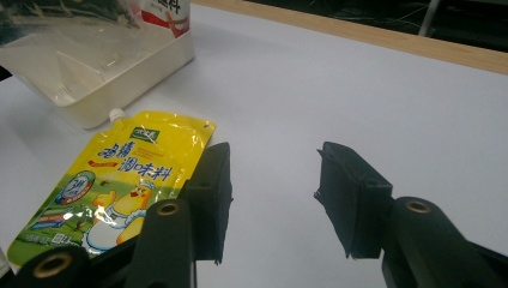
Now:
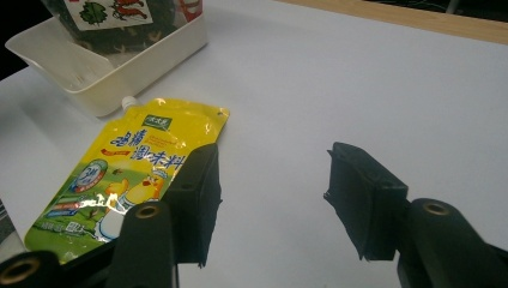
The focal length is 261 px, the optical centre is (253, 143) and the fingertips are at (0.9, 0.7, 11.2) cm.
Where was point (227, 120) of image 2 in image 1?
[213, 133]
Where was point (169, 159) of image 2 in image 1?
[157, 171]
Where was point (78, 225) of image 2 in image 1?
[65, 236]
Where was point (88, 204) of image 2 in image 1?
[74, 215]
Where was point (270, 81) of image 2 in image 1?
[254, 94]
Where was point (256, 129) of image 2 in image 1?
[241, 141]
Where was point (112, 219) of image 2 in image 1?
[100, 229]
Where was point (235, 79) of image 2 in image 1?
[221, 93]
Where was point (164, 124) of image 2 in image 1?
[152, 136]
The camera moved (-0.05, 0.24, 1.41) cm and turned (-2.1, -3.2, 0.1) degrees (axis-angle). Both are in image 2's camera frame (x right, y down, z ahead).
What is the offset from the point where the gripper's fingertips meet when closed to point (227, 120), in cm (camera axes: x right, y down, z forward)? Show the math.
Same point in image 1: (213, 133)
Lens distortion: small
Corrected for the turn = (213, 133) rotated by (2.1, 3.2, -0.1) degrees = (228, 124)
Disparity in y = 124 − 120 = 4 px, too small to triangulate
Depth ≈ 30.8 cm
Right of the camera = (x − centre x) × depth ÷ focal length = (227 − 253) × 30.8 ÷ 261 = -3.1 cm
Down from the camera = (y − centre y) × depth ÷ focal length = (120 − 143) × 30.8 ÷ 261 = -2.7 cm
From the fingertips = (right, down, depth) − fingertips = (-3.1, -2.7, 30.8) − (0.9, 0.7, 11.2) = (-4.0, -3.4, 19.6) cm
Between the fingers? no
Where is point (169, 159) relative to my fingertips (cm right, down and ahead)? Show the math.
Same point in image 1: (157, 171)
Lens distortion: small
Corrected for the turn = (157, 171) rotated by (2.1, 3.2, -0.1) degrees = (174, 161)
Disparity in x = 174 − 169 = 5 px, too small to triangulate
Depth ≈ 26.9 cm
Right of the camera = (x − centre x) × depth ÷ focal length = (169 − 253) × 26.9 ÷ 261 = -8.7 cm
Down from the camera = (y − centre y) × depth ÷ focal length = (159 − 143) × 26.9 ÷ 261 = 1.6 cm
From the fingertips = (right, down, depth) − fingertips = (-8.7, 1.6, 26.9) − (0.9, 0.7, 11.2) = (-9.6, 0.9, 15.7) cm
Between the fingers? no
